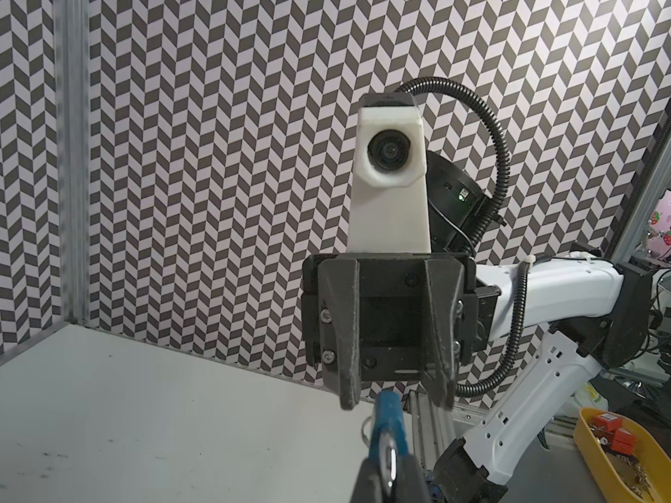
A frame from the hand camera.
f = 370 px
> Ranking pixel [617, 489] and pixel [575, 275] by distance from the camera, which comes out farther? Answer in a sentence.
When pixel [617, 489] and pixel [575, 275] are compared by camera distance, the farther is pixel [617, 489].
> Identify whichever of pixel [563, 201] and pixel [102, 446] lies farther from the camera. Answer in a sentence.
Between pixel [102, 446] and pixel [563, 201], the one that lies farther from the camera is pixel [563, 201].
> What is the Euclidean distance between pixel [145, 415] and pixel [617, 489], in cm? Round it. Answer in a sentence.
Taking depth into account, pixel [145, 415] and pixel [617, 489] are 81 cm apart.
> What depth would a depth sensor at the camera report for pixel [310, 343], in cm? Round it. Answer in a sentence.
Pixel [310, 343] appears at a camera distance of 22 cm.
